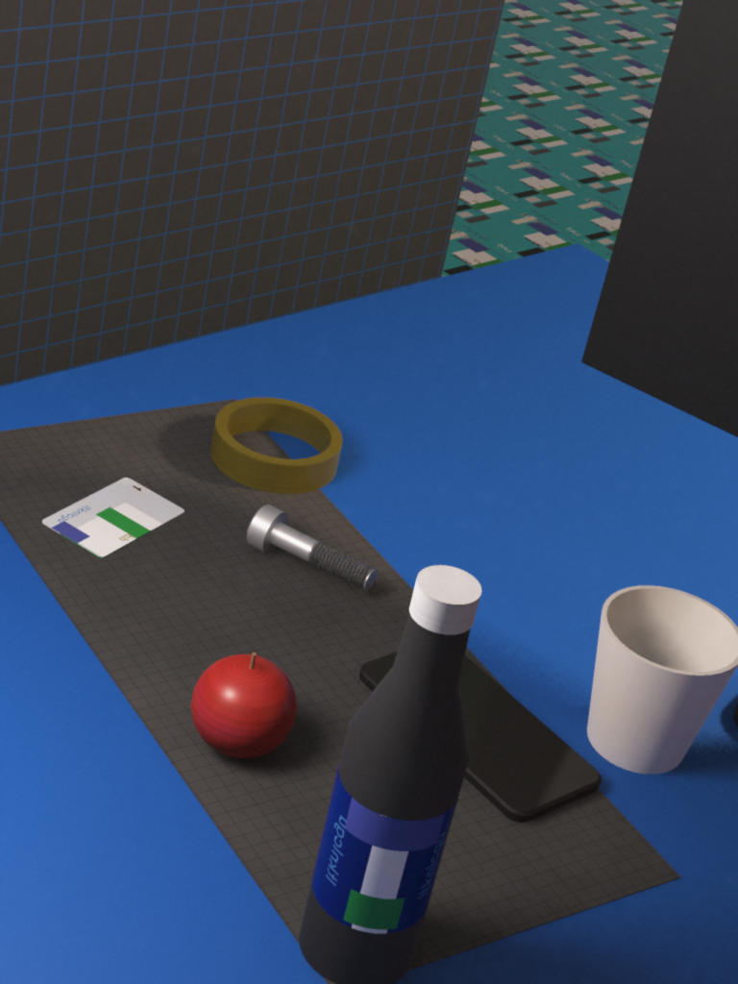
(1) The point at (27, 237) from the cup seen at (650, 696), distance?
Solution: 2.3 ft
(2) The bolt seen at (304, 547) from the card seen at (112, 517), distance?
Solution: 0.4 ft
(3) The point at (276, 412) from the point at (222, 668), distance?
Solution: 1.2 ft
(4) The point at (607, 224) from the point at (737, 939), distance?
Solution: 9.0 ft
